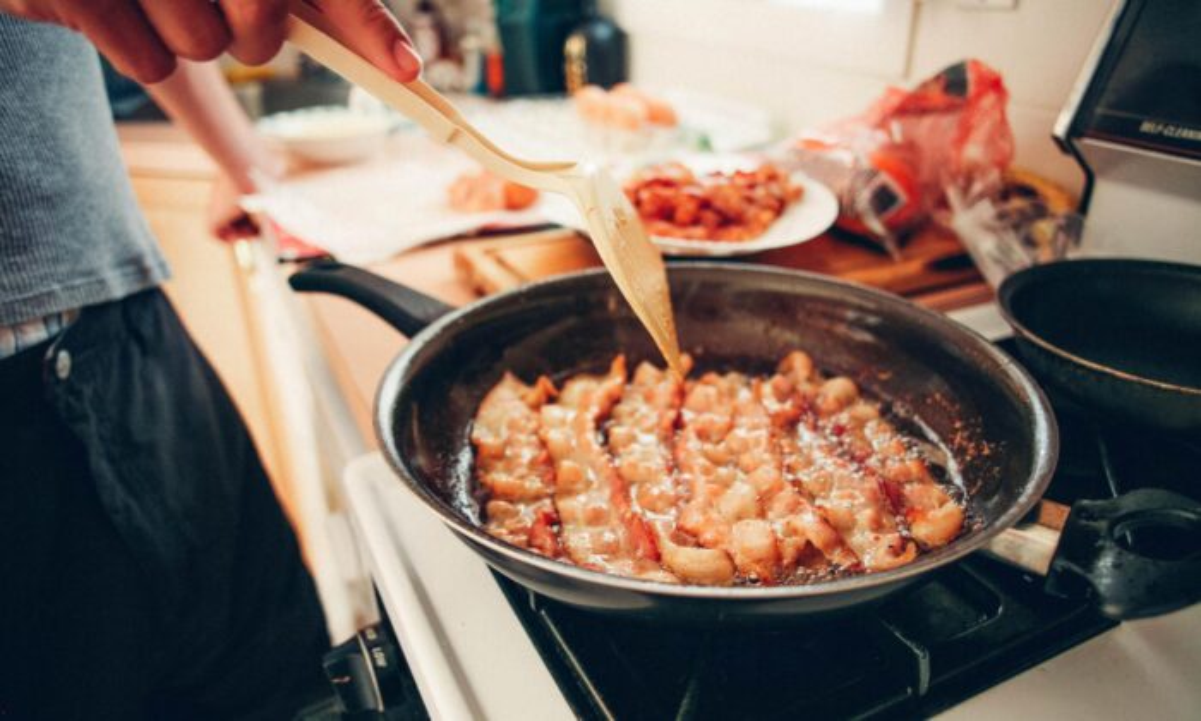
**the white plate at column 774, row 237 or the wooden tongs at column 546, row 177 nearer to camera**
the wooden tongs

**Who's closer to the camera, the red plastic bag at column 913, row 150 or the point at column 817, row 567?**
the point at column 817, row 567

**Can you tell how far the point at column 714, row 333 is from the camera?**
approx. 60.5 centimeters

**Next, the distance between the red plastic bag at column 913, row 150 and the white plate at column 774, row 237.**
approx. 14.9 centimeters

**What's the camera depth reading for the point at column 534, row 443?**
approx. 52.6 centimeters

**How far from the camera would you say the point at column 45, row 239 is?**
approx. 59.7 centimeters

